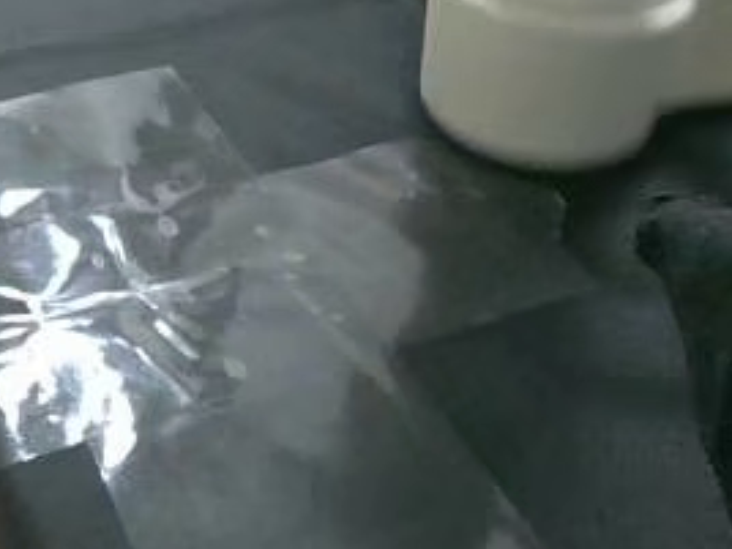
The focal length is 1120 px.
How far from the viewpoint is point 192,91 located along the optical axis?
0.847ft

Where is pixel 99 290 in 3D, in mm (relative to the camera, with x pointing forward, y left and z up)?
(203, 49, -3)

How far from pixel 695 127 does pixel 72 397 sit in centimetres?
15.7

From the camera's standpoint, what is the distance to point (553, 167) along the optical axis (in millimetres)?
246

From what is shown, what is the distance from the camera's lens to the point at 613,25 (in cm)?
22.8

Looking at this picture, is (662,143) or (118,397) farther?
(662,143)

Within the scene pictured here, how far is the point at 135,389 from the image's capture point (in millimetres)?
186

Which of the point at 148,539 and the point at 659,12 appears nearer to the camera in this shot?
the point at 148,539

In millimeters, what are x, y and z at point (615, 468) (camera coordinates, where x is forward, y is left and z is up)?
(183, -38, -29)

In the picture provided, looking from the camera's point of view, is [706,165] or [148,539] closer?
[148,539]

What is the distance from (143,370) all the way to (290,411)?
0.03 meters

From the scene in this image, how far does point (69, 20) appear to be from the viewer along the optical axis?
0.923 ft

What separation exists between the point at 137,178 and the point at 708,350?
0.505ft

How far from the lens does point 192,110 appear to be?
0.25 meters

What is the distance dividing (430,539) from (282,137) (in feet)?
0.35

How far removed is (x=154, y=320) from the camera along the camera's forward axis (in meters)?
0.20

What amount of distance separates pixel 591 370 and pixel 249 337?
5.9cm

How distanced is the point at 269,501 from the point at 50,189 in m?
0.09

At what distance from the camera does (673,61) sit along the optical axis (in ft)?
0.81

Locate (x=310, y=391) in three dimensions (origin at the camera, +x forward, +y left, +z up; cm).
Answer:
(18.9, 1.0, -1.9)

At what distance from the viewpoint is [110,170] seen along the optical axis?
23.2cm
